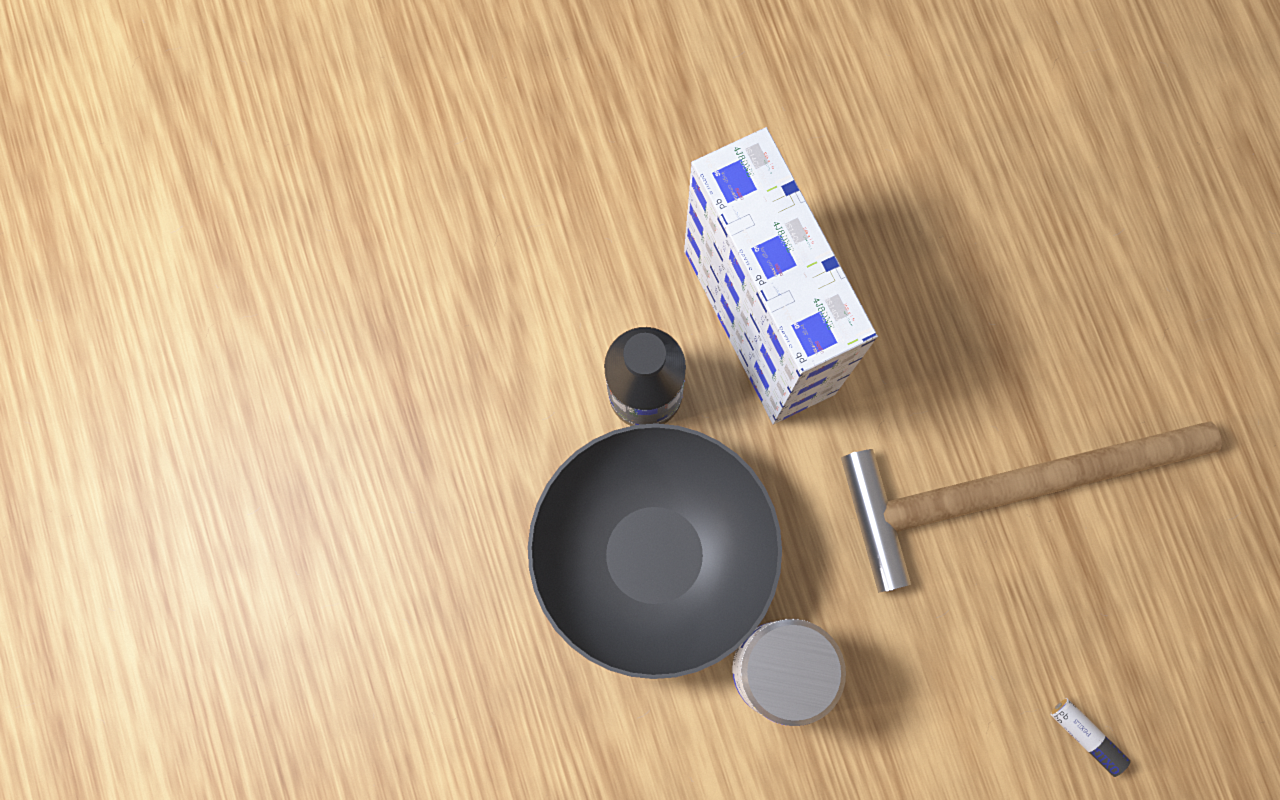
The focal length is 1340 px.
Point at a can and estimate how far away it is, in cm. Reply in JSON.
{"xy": [790, 672], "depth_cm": 94.3}
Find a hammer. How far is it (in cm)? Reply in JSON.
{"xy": [999, 489], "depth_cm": 105.0}
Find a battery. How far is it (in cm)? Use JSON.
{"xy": [1090, 737], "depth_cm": 102.3}
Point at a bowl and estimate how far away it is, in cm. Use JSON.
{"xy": [654, 551], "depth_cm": 106.5}
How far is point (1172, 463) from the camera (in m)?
1.08
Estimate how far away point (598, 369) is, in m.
1.10
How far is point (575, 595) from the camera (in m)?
1.04
